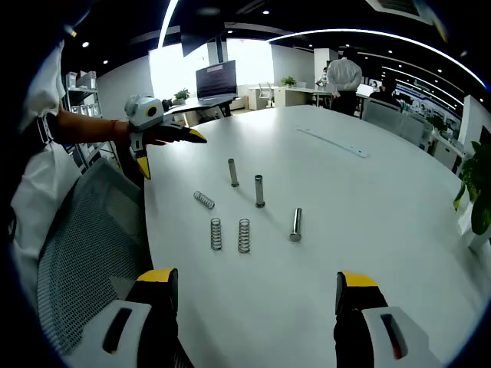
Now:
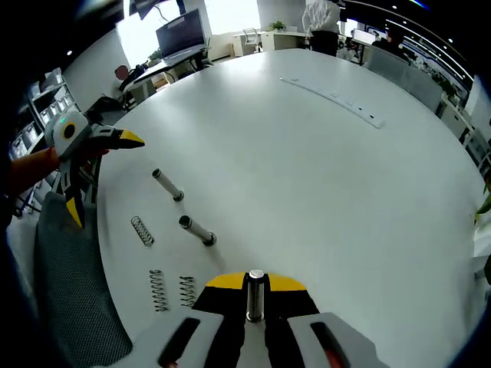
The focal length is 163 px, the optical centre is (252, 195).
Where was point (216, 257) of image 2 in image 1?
[266, 212]
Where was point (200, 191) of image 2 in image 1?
[251, 181]
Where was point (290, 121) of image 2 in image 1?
[305, 152]
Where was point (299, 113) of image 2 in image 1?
[311, 149]
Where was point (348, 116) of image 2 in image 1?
[343, 150]
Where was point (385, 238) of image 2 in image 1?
[372, 208]
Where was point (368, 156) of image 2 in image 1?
[356, 171]
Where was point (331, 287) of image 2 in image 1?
[342, 229]
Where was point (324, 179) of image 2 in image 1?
[329, 180]
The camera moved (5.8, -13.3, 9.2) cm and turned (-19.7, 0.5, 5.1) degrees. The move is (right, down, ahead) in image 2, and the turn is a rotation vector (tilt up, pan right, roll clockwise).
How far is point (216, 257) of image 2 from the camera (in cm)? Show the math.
Match in image 1: (266, 212)
Lens distortion: small
Corrected for the turn = (266, 212) rotated by (19.7, -0.5, -5.1) degrees = (264, 154)
Shift in y = 154 − 257 = -103 px
Pixels from centre = 154 − 195 = -41 px
Depth = (focal length × move down − pixels from centre × move ahead) ÷ shift = (163 × (-13.3) − (-41) × 9.2) ÷ (-103) = (-2167.9 − (-377.2)) ÷ (-103) = -1790.7 ÷ (-103) = 17.4 cm
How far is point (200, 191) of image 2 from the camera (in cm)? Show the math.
Match in image 1: (251, 181)
Lens distortion: small
Corrected for the turn = (251, 181) rotated by (19.7, -0.5, -5.1) degrees = (245, 121)
Shift in y = 121 − 191 = -70 px
Pixels from centre = 121 − 195 = -74 px
Depth = (focal length × move down − pixels from centre × move ahead) ÷ shift = (163 × (-13.3) − (-74) × 9.2) ÷ (-70) = (-2167.9 − (-680.8)) ÷ (-70) = -1487.1 ÷ (-70) = 21.2 cm
